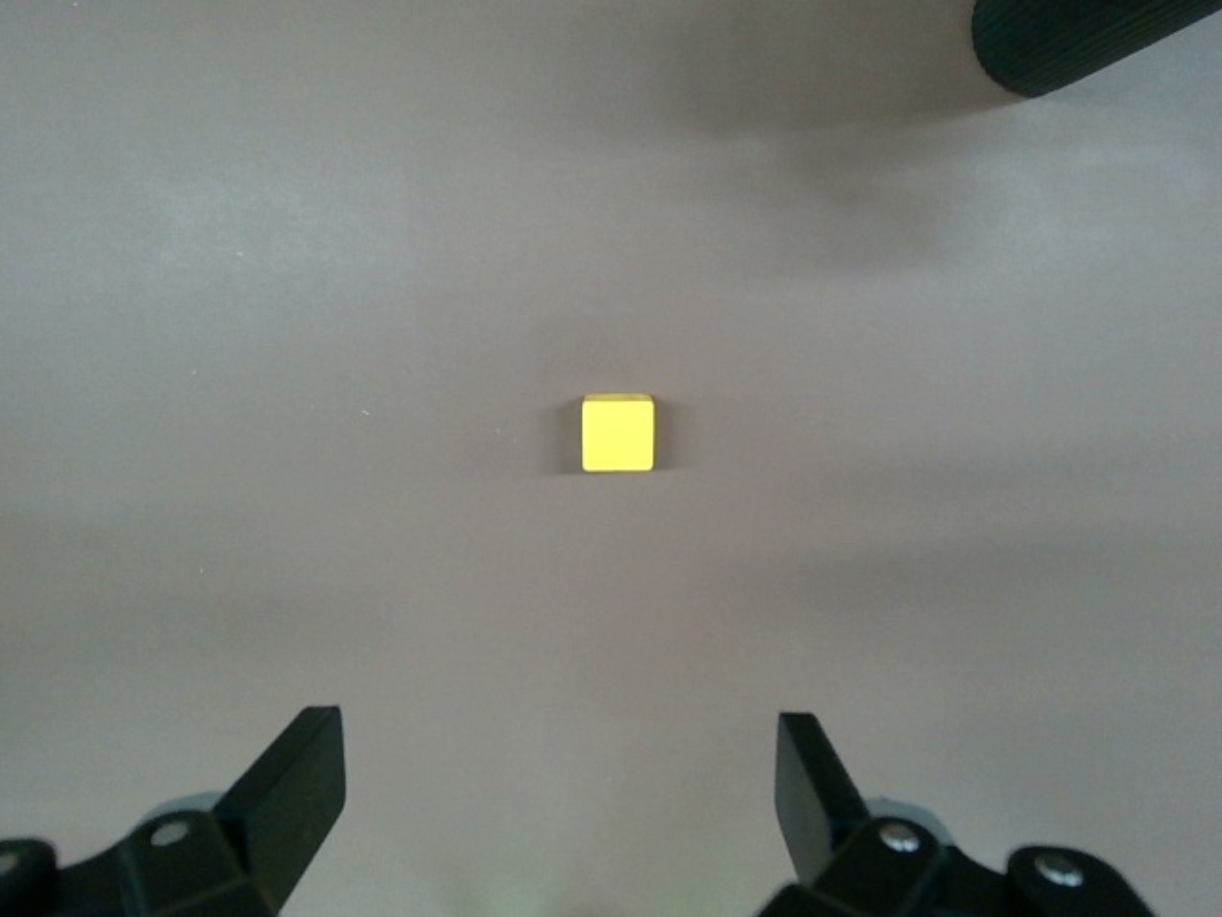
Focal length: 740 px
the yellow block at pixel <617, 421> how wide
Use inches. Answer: 1.9 in.
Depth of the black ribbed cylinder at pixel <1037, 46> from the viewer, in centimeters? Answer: 44.8 cm.
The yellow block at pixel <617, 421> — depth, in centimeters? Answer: 51.6 cm.
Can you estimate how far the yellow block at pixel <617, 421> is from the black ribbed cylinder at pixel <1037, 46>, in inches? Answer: 13.7 in.
